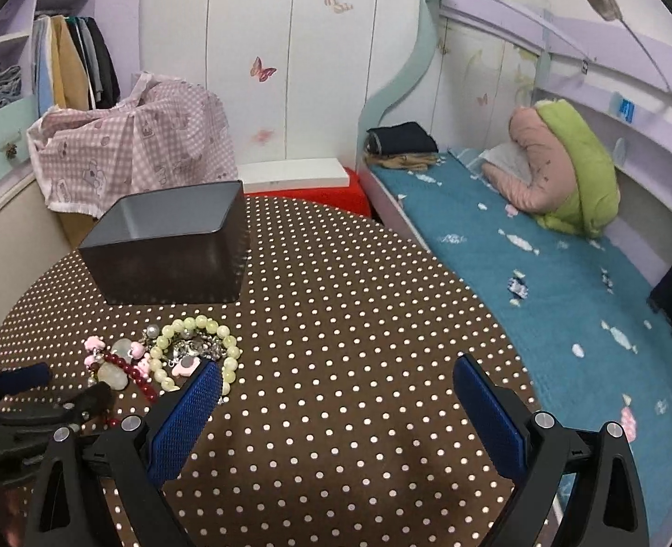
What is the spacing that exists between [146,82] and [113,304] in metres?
1.29

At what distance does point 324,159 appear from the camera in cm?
146.4

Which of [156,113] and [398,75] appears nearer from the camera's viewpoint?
[156,113]

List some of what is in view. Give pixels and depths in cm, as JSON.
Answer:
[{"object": "pink checked cloth", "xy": [138, 134], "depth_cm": 56.9}, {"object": "blue blanket", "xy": [549, 275], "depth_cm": 75.0}, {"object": "grey box", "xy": [170, 250], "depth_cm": 18.8}, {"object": "round table", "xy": [363, 298], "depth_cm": 24.1}]

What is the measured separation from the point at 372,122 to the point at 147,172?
1.15m

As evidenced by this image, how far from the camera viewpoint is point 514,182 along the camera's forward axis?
1.11 m

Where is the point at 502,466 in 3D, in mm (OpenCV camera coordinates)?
(51, 58, 62)

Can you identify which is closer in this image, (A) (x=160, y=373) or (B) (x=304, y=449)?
(B) (x=304, y=449)

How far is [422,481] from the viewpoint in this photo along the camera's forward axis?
128mm

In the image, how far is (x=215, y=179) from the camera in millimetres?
1126

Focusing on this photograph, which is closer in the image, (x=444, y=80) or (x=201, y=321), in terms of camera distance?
(x=201, y=321)

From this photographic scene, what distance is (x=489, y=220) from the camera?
98.2 cm

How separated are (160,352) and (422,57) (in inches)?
64.64

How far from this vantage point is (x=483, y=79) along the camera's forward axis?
125.9cm

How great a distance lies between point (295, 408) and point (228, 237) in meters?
0.13

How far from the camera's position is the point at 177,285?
0.691ft

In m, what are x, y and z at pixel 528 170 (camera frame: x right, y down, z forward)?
(0.881, -0.476, 1.051)

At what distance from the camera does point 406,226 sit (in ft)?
3.23
